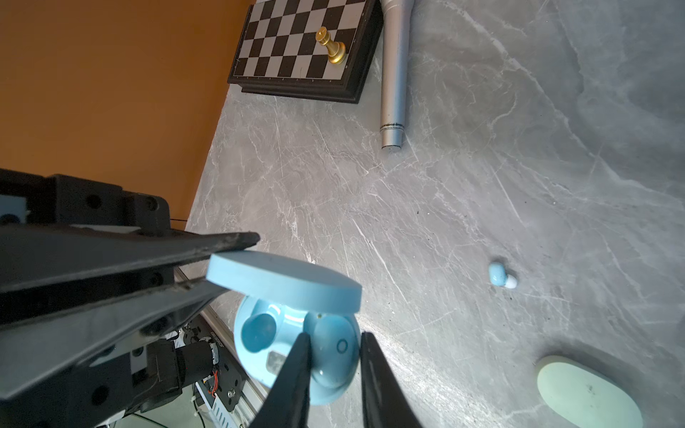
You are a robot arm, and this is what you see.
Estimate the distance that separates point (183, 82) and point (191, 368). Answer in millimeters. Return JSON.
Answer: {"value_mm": 560}
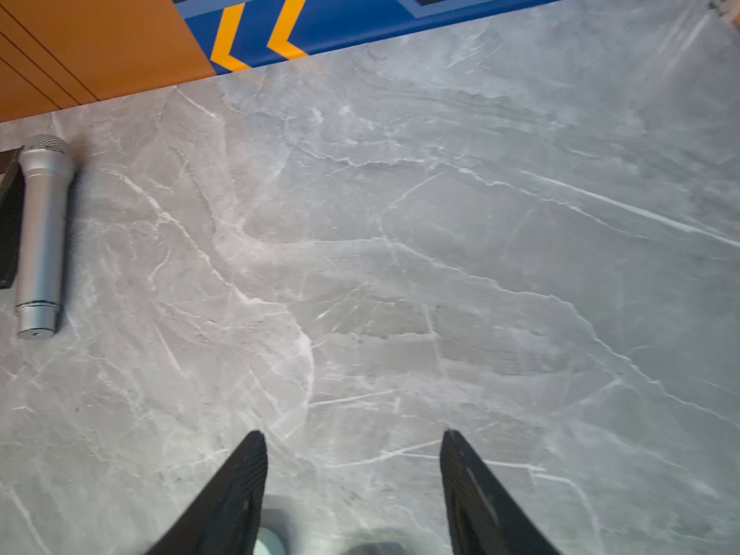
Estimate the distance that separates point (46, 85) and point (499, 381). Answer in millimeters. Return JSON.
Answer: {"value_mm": 685}
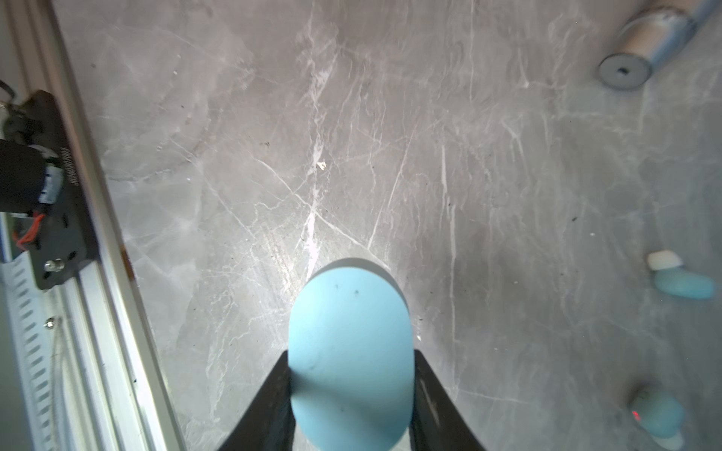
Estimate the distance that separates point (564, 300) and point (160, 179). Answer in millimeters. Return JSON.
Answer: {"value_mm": 329}
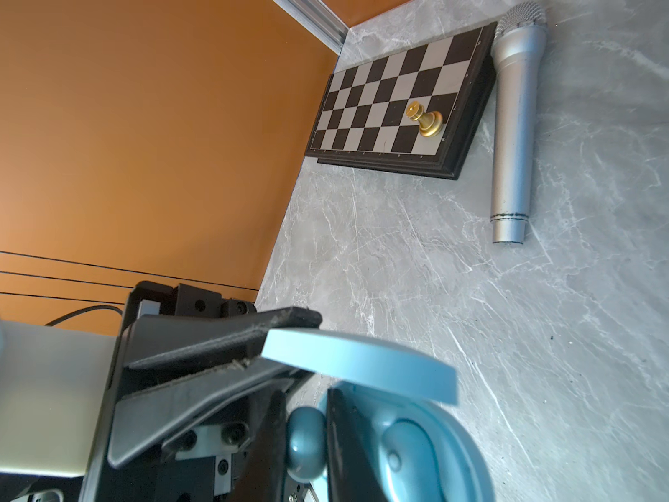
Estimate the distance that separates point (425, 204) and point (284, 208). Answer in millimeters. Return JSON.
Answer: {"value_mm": 418}
